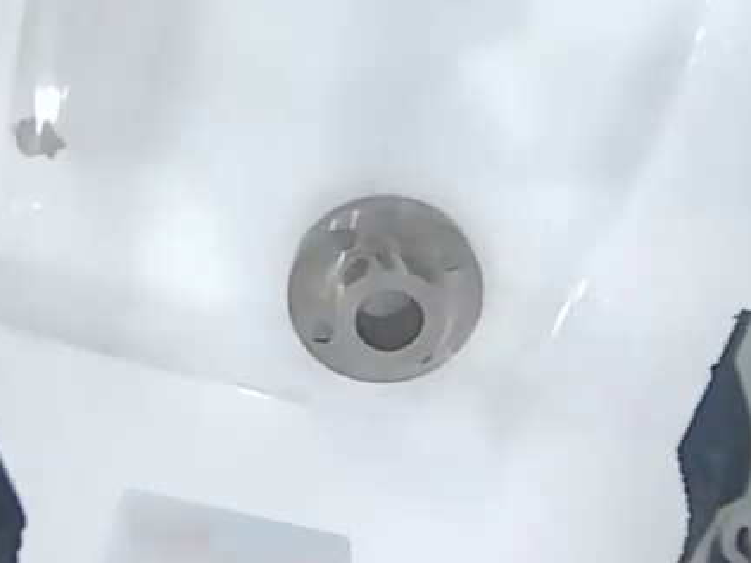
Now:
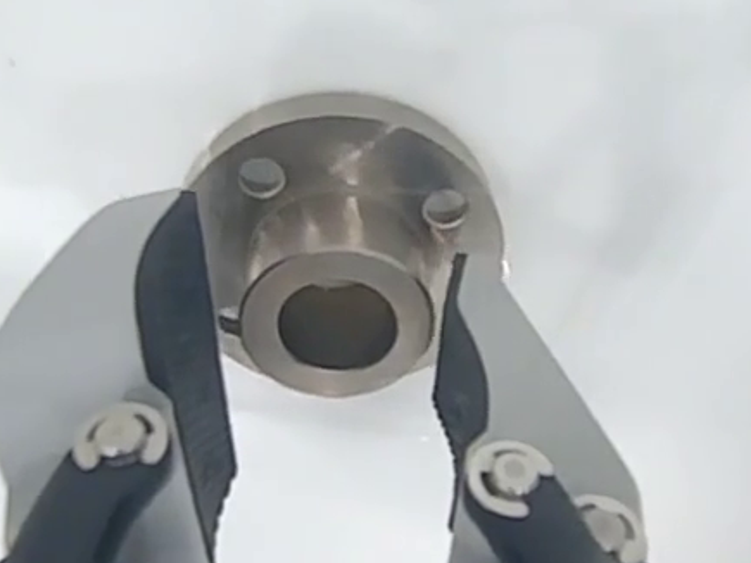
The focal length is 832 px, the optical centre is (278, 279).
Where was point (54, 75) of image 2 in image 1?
[230, 182]
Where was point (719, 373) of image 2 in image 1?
[622, 386]
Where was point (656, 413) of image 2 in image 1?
[586, 416]
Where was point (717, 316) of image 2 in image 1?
[616, 344]
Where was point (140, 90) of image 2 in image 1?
[277, 192]
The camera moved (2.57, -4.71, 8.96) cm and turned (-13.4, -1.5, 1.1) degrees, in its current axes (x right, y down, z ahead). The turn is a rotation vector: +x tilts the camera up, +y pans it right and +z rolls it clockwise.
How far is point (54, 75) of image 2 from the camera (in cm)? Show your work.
In image 1: (230, 182)
Lens distortion: small
Without the rotation = (230, 182) rotated by (13.4, 1.5, -1.1) degrees = (246, -24)
Shift in x = 246 - 54 = 192 px
Pixels from centre = 246 - 278 = -32 px
Depth = (focal length * move right - pixels from centre * move ahead) / shift = (832 * 2.57 - (-32) * 8.96) / 192 = (2138.24 - (-286.72)) / 192 = 2424.96 / 192 = 12.6 cm
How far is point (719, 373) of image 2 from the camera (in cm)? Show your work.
In image 1: (622, 386)
Lens distortion: small
Without the rotation = (622, 386) rotated by (13.4, 1.5, -1.1) degrees = (647, 184)
Shift in y = 184 - 373 = -189 px
Pixels from centre = 184 - 279 = -95 px
Depth = (focal length * move down - pixels from centre * move ahead) / shift = (832 * (-4.71) - (-95) * 8.96) / (-189) = (-3918.72 - (-851.2)) / (-189) = -3067.52 / (-189) = 16.2 cm
